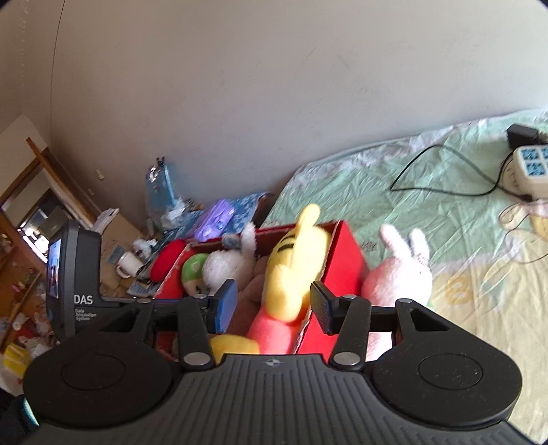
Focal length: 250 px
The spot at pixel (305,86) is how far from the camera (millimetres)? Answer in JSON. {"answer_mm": 558}
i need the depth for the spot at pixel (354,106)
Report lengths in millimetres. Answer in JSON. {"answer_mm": 540}
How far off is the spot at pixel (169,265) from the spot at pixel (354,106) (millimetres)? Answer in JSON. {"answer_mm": 668}
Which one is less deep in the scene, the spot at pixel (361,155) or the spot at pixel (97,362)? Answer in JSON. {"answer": "spot at pixel (97,362)"}
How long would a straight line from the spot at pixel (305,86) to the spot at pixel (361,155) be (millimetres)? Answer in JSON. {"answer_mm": 216}
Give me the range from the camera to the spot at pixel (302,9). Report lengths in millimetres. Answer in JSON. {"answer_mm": 406}
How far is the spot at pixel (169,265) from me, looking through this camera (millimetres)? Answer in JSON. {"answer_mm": 715}
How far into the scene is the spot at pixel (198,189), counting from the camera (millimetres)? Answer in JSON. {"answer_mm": 1076}
